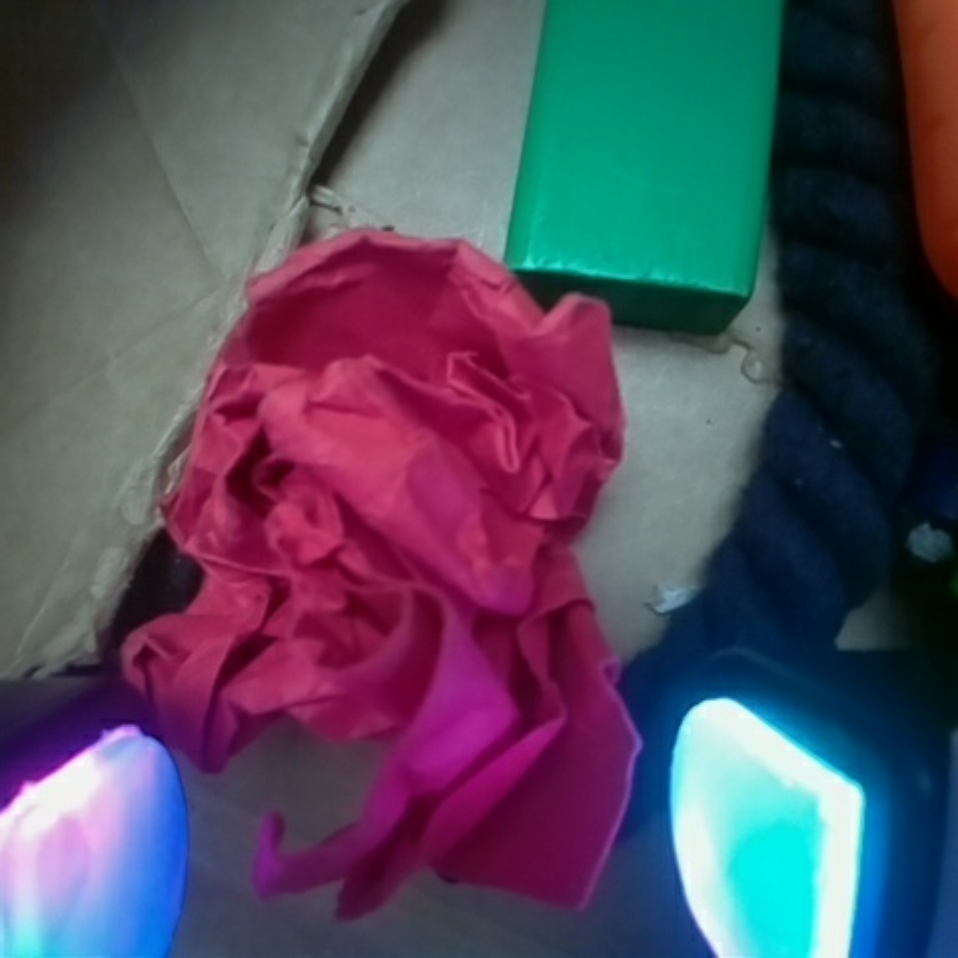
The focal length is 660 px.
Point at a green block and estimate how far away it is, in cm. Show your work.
Location: (639, 208)
Endpoints: (526, 140), (767, 170)
Size in pixels = √((767 − 526)² + (170 − 140)²) = 243 px
Real size ≈ 2.9 cm
Distance = focal length × real size / size in pixels = 660 × 2.9 / 243 = 7.9 cm
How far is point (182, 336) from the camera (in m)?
0.104
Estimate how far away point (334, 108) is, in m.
0.093
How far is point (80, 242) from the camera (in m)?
0.110
